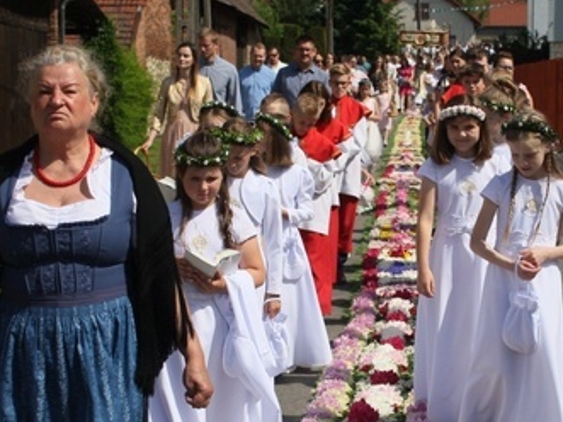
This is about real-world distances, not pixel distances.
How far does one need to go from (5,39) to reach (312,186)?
1157 centimetres

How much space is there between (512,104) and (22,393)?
4941 millimetres

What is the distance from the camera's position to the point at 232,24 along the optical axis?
5311 centimetres

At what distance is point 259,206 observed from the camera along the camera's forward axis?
730 centimetres

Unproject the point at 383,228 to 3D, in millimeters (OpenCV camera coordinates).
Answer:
(1322, 231, 16132)

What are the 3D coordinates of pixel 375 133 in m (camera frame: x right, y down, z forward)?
(1.17, -0.97, 15.58)

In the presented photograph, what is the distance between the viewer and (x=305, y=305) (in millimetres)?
9205

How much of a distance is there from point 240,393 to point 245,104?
11018 mm

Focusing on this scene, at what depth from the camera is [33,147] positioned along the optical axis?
172 inches

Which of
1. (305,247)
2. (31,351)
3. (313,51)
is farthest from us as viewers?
(313,51)

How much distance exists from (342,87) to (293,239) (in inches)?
212

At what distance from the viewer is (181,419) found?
225 inches

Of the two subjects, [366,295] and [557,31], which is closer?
[366,295]

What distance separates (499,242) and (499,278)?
0.20 metres

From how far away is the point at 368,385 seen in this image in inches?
332

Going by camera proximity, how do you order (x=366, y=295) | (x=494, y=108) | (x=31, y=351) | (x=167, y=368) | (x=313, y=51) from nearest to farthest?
1. (x=31, y=351)
2. (x=167, y=368)
3. (x=494, y=108)
4. (x=366, y=295)
5. (x=313, y=51)

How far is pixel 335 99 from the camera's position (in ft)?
46.5

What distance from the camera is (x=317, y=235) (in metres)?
10.1

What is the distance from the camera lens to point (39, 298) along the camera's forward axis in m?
4.16

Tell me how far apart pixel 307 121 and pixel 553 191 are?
4680mm

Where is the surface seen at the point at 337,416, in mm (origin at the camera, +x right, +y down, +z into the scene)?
(350, 1278, 7759)

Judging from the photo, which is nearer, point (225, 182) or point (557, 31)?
point (225, 182)
